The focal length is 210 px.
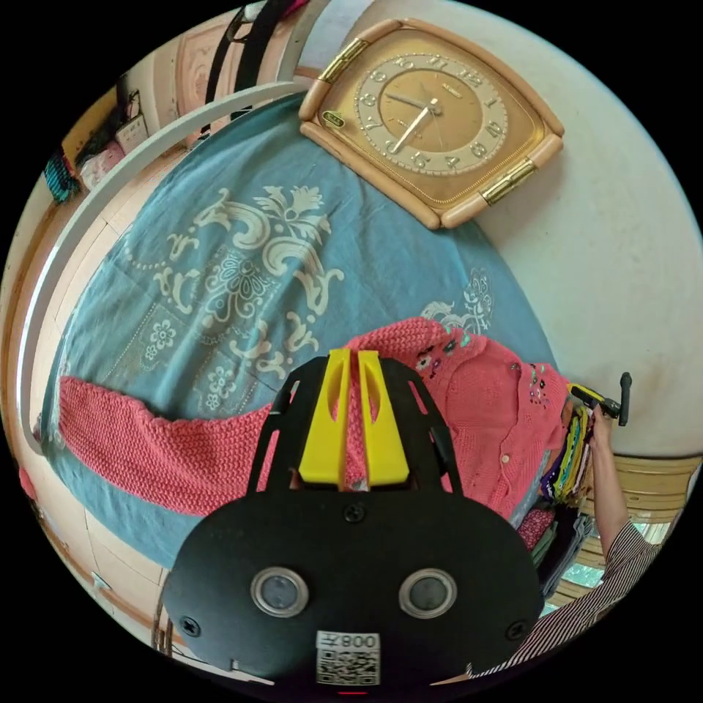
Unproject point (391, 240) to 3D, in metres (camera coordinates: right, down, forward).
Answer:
(0.064, -0.205, 0.321)

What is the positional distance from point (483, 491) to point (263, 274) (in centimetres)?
64.6

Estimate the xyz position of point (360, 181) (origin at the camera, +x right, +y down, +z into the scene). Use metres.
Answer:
(0.011, -0.331, 0.300)

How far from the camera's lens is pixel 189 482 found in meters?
0.18

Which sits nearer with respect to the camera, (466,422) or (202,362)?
(202,362)

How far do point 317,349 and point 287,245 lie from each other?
0.15 m

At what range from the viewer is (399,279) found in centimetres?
32.5

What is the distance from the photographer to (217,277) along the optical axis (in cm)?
22.0

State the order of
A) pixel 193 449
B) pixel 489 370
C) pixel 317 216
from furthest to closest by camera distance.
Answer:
pixel 489 370, pixel 317 216, pixel 193 449

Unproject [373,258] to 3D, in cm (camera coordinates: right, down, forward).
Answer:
(3.1, -16.0, 30.8)

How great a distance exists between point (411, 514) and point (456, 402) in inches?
14.12

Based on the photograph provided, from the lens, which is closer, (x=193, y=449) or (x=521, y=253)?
(x=193, y=449)

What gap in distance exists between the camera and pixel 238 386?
0.760 feet

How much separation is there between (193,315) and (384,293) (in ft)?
0.91

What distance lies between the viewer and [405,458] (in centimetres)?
6.8

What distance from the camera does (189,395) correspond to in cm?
20.6

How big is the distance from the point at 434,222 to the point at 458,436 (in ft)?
1.36

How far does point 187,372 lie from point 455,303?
18.07 inches

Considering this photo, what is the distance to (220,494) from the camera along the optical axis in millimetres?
196

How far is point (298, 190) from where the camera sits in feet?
0.85

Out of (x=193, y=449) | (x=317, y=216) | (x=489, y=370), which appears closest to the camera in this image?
(x=193, y=449)

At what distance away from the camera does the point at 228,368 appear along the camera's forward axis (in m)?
0.23
